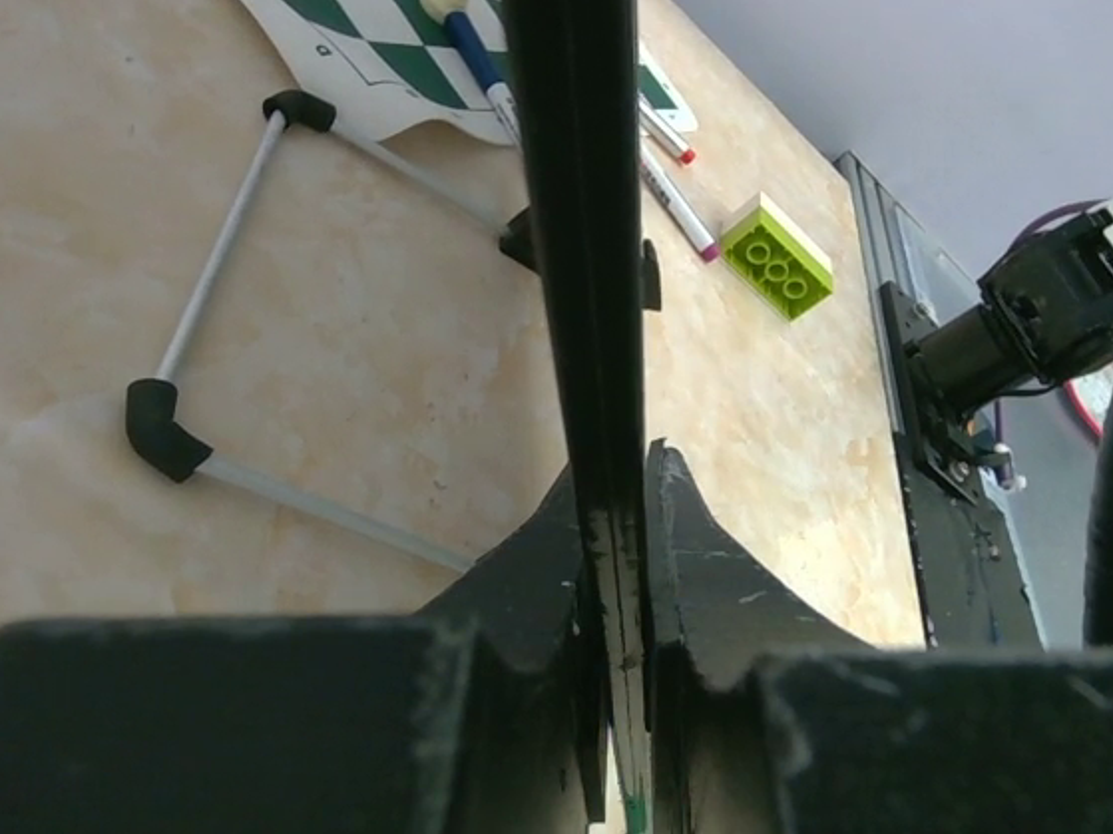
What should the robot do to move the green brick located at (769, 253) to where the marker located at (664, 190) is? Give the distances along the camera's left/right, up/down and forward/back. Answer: 62 mm left, 32 mm up and 24 mm back
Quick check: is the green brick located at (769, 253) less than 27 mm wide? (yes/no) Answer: no
